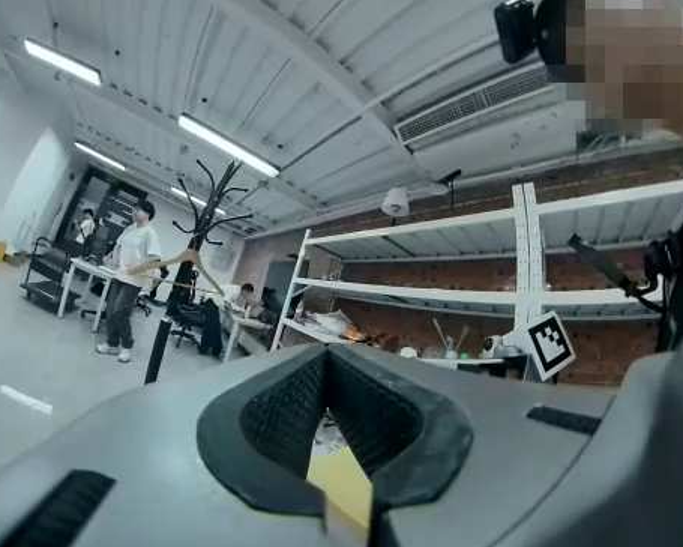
- how far away is the surface at (167, 114) from the camera in this shot
Answer in a sentence.
- The camera is separated from the surface at (167, 114) by 195cm.
- what is distance of the surface at (302, 187) to the camera
Answer in a sentence.
- Measured from the camera, the surface at (302, 187) is 327cm away.
- Of the two, the surface at (285, 229) and the surface at (329, 32), which one is farther back? Answer in a sentence.
- When the surface at (285, 229) and the surface at (329, 32) are compared by camera distance, the farther is the surface at (285, 229).
